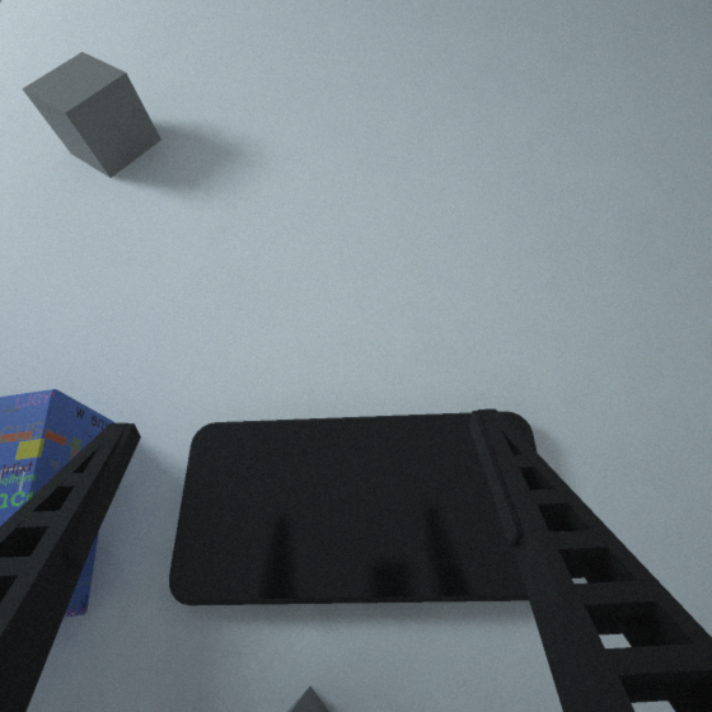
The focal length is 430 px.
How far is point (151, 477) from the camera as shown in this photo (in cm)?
20.3

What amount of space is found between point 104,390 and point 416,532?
173mm

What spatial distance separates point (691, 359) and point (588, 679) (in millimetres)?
203

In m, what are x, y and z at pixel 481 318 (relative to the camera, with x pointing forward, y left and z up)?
(0.230, -0.067, 0.020)

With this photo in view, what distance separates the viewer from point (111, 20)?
1.334ft

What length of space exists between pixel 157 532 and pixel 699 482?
0.238 metres

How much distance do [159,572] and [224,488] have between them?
43 mm

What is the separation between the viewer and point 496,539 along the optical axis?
6.82 inches

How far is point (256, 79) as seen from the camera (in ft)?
1.135

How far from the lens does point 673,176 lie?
26.7 cm

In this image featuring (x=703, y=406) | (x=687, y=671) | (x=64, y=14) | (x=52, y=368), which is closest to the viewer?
(x=687, y=671)

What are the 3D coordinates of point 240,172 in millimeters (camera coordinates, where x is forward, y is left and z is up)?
(297, 79, 127)

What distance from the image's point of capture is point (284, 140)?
30.9 centimetres

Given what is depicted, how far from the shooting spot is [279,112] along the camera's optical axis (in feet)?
1.064

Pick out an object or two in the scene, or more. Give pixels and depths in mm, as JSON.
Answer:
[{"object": "phone", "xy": [342, 514], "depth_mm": 182}, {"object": "cube", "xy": [94, 112], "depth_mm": 274}]

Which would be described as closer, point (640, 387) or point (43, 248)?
point (640, 387)

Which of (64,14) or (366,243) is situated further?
(64,14)

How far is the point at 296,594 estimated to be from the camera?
169 mm
